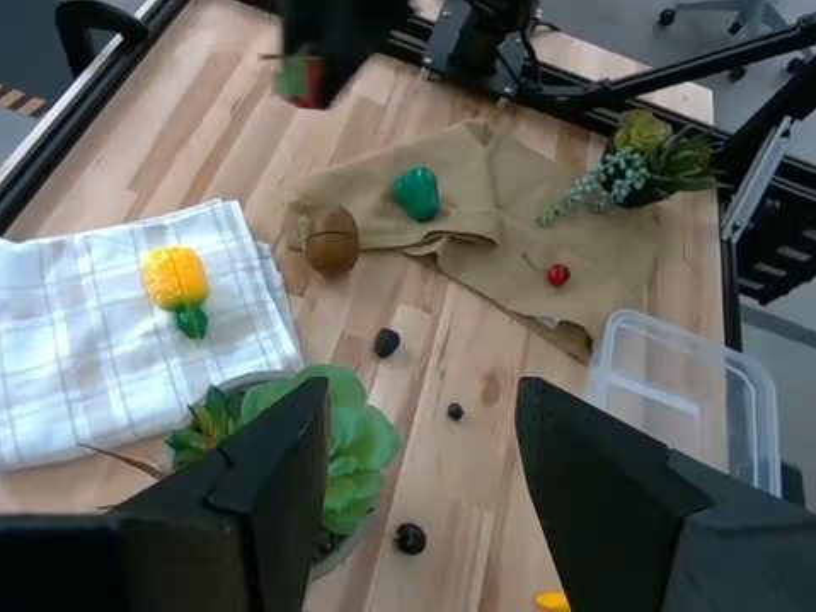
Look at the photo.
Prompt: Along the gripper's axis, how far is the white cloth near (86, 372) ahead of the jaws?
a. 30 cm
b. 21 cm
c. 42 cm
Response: a. 30 cm

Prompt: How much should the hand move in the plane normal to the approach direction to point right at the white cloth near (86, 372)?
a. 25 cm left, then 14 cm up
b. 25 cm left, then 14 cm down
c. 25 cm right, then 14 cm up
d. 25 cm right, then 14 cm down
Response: b. 25 cm left, then 14 cm down

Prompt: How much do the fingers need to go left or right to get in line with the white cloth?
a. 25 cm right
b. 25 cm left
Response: b. 25 cm left

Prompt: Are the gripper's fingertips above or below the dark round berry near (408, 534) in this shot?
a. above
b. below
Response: a. above

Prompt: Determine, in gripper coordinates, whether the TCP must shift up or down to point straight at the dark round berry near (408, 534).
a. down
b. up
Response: a. down

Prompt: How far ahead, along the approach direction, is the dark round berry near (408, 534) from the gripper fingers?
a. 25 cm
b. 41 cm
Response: a. 25 cm

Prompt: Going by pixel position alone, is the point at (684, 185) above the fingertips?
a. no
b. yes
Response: b. yes

